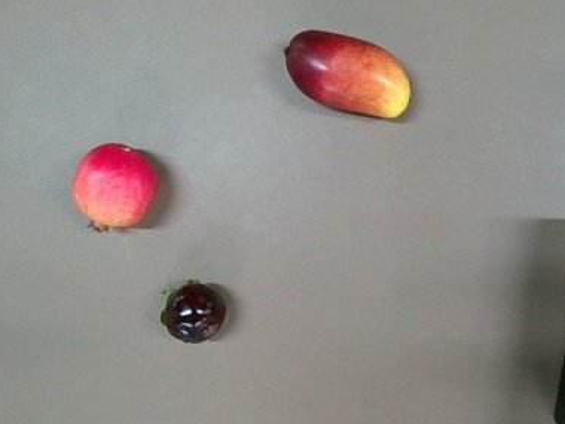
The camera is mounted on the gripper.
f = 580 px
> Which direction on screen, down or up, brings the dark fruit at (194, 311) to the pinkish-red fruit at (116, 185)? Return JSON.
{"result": "up"}
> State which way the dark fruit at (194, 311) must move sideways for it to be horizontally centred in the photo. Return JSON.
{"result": "right"}
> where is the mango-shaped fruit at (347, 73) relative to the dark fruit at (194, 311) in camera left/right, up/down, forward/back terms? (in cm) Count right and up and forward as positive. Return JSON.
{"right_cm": 15, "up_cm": 21, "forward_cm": -5}
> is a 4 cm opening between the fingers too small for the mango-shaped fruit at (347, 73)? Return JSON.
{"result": true}
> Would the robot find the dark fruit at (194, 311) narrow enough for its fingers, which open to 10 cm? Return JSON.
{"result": true}
